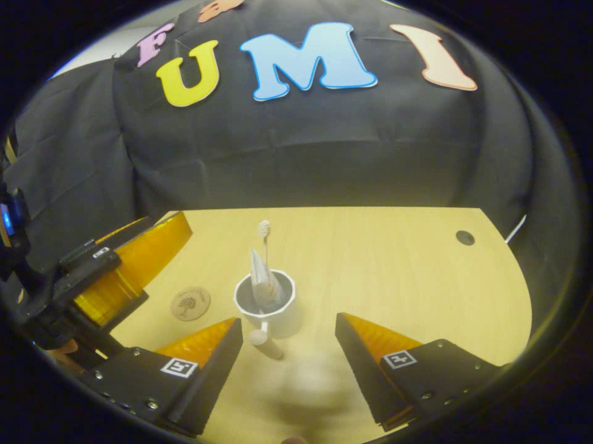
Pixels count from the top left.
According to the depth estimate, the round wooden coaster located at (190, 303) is 12 inches from the camera.
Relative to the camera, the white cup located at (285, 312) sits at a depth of 8 inches.
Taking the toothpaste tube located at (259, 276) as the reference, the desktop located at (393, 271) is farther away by 6 inches.
